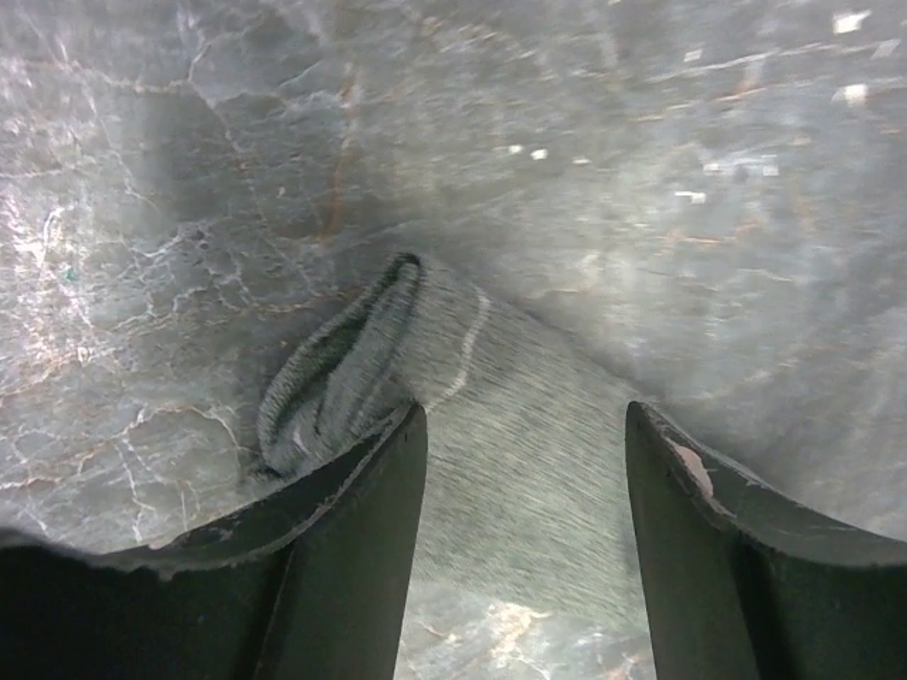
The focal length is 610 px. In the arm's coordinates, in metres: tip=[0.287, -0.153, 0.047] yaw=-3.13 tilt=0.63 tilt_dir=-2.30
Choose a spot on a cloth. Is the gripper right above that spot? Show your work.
Cloth: pixel (527, 527)
Going straight down, the gripper lands at: (476, 367)
Offset right in the image ≈ 0.014 m
Offset up in the image ≈ -0.062 m
Image right, in the arm's axes = (cos(yaw), sin(yaw)) = (cos(-3.13), sin(-3.13)) = (-1.000, -0.012)
Image up, in the arm's axes = (-sin(yaw), cos(yaw)) = (0.012, -1.000)
Move = offset right × image right + offset up × image up = 0.014 × (-1.000, -0.012) + (-0.062) × (0.012, -1.000) = (-0.015, 0.062) m
Target = tip + move = (0.287, -0.153) + (-0.015, 0.062) = (0.272, -0.091) m
Length of the move = √((-0.015)² + 0.062²) = 0.064 m
Lined up (within 0.02 m)? 0.064 ≥ 0.02, so no
